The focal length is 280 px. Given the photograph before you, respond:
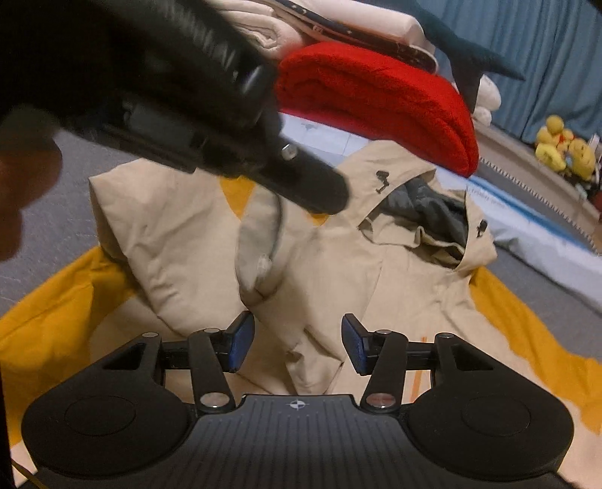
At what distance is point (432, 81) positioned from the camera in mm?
561

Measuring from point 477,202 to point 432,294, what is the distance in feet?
1.123

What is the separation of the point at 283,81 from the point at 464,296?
0.668 m

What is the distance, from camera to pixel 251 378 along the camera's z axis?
0.213m

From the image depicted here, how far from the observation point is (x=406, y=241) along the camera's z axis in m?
0.379

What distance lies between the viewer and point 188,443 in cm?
4.1

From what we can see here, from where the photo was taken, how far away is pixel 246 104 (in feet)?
0.229

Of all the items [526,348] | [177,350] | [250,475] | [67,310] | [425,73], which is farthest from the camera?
[425,73]

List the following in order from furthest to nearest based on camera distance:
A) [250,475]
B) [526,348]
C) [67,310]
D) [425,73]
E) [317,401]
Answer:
[425,73] > [526,348] > [67,310] > [317,401] > [250,475]

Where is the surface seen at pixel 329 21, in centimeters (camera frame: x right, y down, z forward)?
(8.8, -64.7, 59.7)

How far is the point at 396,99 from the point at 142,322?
2.114ft

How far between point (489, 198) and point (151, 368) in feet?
2.393

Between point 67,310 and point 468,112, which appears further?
point 468,112

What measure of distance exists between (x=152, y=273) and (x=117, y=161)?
13.85 inches

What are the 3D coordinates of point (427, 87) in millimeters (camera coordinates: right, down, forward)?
(301, -381, 529)

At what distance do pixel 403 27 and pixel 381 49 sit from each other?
0.312 feet

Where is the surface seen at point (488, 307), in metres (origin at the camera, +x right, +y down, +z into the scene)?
(0.268, 0.081, 0.326)

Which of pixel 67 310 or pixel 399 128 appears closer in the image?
pixel 67 310

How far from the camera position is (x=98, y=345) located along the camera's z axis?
0.644 feet

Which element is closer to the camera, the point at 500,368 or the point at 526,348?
the point at 500,368

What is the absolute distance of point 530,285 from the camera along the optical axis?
0.393 metres

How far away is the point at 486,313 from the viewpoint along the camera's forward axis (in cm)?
31.7

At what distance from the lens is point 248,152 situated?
0.088 metres
